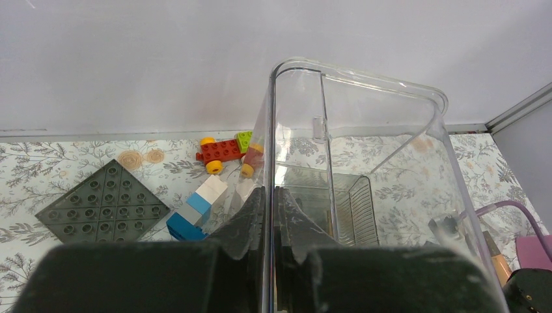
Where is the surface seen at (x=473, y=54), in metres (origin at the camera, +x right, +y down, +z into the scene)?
(0.344, -0.184, 0.486)

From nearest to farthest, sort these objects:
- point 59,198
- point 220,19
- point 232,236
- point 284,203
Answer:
point 232,236 < point 284,203 < point 220,19 < point 59,198

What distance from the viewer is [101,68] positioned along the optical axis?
36.2 cm

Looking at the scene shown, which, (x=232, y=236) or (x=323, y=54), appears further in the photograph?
(x=323, y=54)

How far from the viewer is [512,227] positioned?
23.83 inches

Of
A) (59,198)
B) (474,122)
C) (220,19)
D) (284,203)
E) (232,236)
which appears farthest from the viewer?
(474,122)

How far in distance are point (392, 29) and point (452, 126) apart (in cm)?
44.8

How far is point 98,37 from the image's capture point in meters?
0.322

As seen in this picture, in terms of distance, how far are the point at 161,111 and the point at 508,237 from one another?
73.7cm

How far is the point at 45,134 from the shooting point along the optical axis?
17.84 inches

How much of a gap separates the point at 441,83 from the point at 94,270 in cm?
63.9

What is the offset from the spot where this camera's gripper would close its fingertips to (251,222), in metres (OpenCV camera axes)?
(-0.007, 0.002, -0.055)

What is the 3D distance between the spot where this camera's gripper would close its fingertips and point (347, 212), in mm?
215

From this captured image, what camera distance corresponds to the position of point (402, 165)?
27.7 cm

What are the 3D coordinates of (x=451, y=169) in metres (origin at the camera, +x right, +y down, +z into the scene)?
(0.150, 0.009, 0.240)

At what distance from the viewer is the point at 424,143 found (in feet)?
0.844

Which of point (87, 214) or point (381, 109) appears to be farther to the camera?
point (87, 214)

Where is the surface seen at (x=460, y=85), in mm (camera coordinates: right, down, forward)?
(375, -151, 568)

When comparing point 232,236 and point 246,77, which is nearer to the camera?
point 232,236

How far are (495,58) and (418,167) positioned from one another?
0.412 meters

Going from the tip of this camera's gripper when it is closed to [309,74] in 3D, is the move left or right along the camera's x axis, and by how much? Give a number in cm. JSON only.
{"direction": "right", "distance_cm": 2.6}

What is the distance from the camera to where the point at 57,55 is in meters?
0.333

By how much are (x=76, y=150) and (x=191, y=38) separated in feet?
0.923

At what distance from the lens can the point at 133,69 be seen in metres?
0.373

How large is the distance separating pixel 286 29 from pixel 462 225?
29.6cm

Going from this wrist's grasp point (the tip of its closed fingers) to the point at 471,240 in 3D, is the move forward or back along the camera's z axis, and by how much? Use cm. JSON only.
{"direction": "forward", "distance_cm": 6.6}

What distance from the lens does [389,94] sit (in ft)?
0.775
